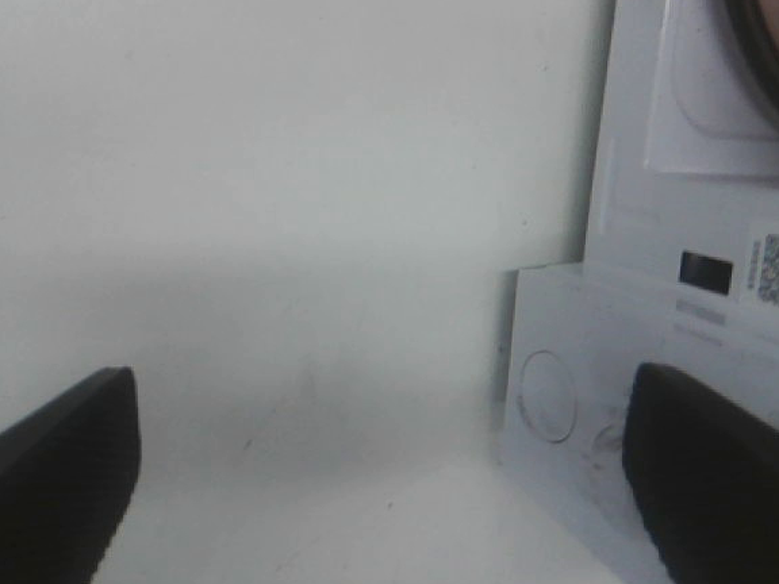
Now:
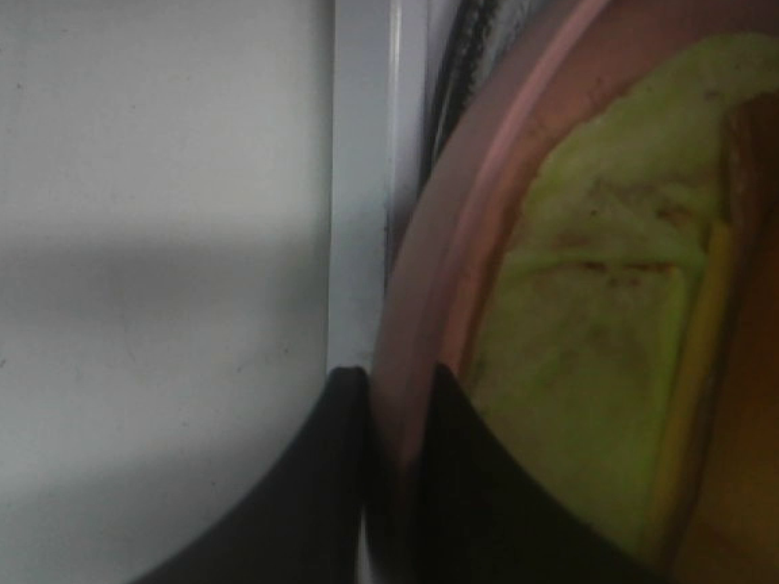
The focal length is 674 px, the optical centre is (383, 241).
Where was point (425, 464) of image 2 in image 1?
on the gripper
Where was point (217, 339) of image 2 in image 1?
out of view
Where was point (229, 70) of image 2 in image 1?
out of view
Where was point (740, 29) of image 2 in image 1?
out of view
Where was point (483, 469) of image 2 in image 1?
on the gripper
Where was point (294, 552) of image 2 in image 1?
on the gripper
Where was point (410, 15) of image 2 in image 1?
out of view
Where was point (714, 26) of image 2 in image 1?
out of view
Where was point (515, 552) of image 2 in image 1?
on the gripper
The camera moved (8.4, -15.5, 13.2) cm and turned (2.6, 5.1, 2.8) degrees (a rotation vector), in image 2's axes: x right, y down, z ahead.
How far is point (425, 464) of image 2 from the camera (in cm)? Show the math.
Match in image 1: it moves with the camera, so can't triangulate
Depth by eye: about 9.0 cm
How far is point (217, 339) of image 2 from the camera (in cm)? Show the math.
Match in image 1: out of view, so can't triangulate
Depth by eye: about 16.9 cm
